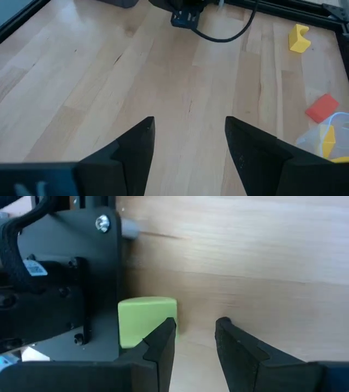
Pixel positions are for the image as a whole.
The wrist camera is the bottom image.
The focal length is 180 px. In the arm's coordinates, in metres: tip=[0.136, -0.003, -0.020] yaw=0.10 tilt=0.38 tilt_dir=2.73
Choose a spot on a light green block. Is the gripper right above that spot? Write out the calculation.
Light green block: pixel (145, 322)
Going straight down, the gripper lands at: (192, 326)
Error right in the picture ≈ -0.025 m
Error up in the picture ≈ 0.004 m
Picture right, in the arm's axes = (cos(yaw), sin(yaw)) = (cos(0.10), sin(0.10)) = (0.995, 0.100)
Picture up, in the arm's axes = (-sin(yaw), cos(yaw)) = (-0.100, 0.995)
Move = error right × picture right + error up × picture up = -0.025 × (0.995, 0.100) + 0.004 × (-0.100, 0.995) = (-0.025, 0.001) m
Target = tip + move = (0.136, -0.003) + (-0.025, 0.001) = (0.111, -0.002) m
Distance to move = √((-0.025)² + 0.001²) = 0.025 m
Lined up (within 0.02 m)? 0.025 ≥ 0.02, so no
